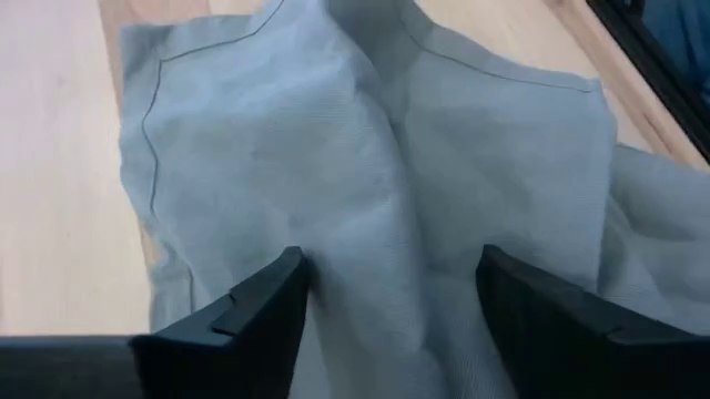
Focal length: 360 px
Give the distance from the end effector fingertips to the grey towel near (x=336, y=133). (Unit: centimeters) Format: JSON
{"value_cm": 4.3}
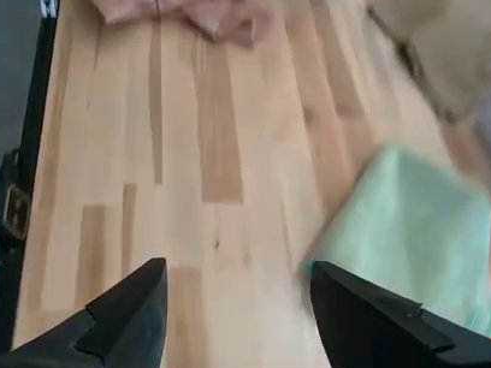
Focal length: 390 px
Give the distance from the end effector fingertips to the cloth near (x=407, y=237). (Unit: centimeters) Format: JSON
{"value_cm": 34.3}
